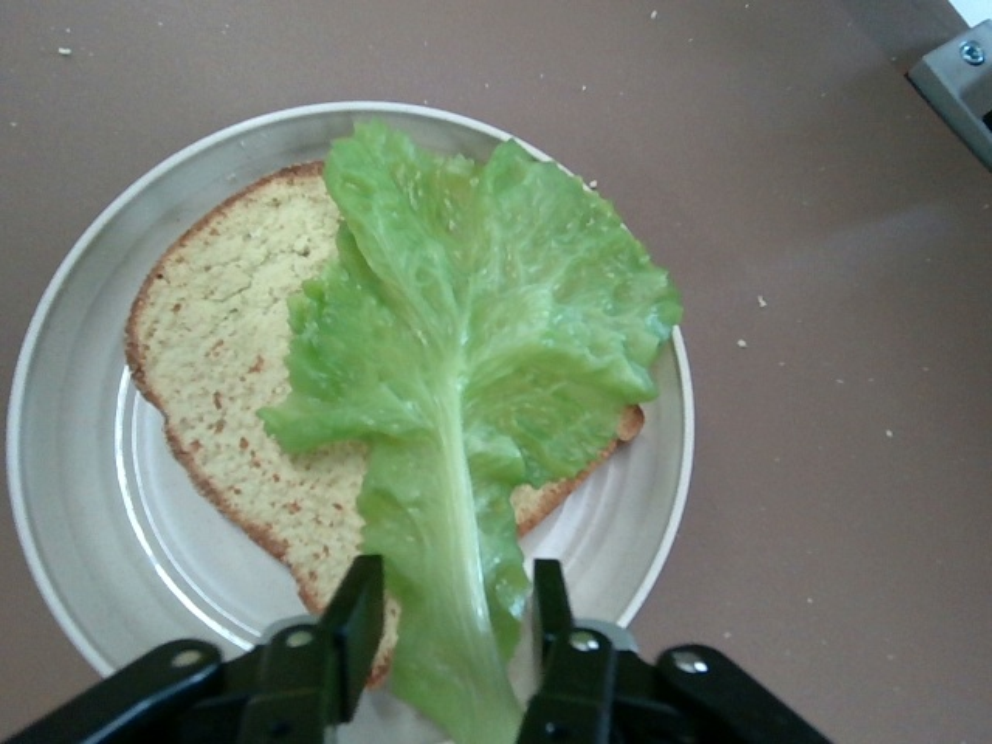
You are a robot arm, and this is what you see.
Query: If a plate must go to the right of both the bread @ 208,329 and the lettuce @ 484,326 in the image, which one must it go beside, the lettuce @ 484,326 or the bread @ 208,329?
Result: the lettuce
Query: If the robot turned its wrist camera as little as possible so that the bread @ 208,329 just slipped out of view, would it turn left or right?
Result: right
